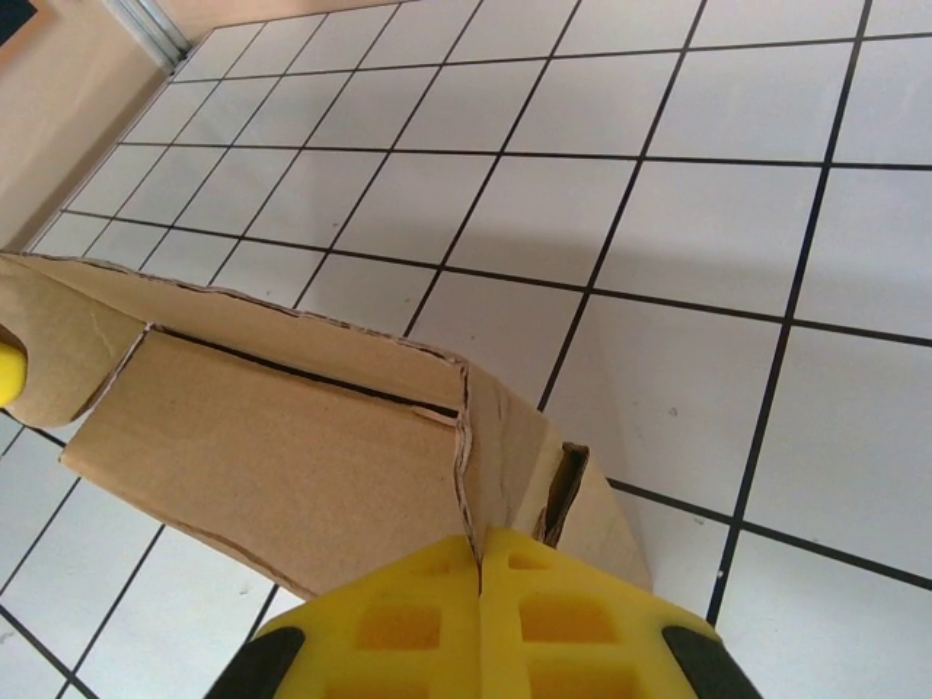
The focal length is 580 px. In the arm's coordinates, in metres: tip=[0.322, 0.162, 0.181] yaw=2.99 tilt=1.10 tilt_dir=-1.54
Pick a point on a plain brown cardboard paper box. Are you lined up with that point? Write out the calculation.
Plain brown cardboard paper box: pixel (318, 447)
Spot straight below the gripper: (625, 671)
Error right in the image ≈ -0.047 m
Error up in the image ≈ 0.037 m
Image right, in the arm's axes = (cos(yaw), sin(yaw)) = (cos(2.99), sin(2.99)) = (-0.989, 0.151)
Image up, in the arm's axes = (-sin(yaw), cos(yaw)) = (-0.151, -0.989)
Move = error right × image right + error up × image up = -0.047 × (-0.989, 0.151) + 0.037 × (-0.151, -0.989) = (0.041, -0.044) m
New position = tip + move = (0.322, 0.162) + (0.041, -0.044) = (0.363, 0.118) m
Length of the move = √(0.041² + (-0.044)²) = 0.060 m
Lined up (within 0.02 m)? 0.060 ≥ 0.02, so no
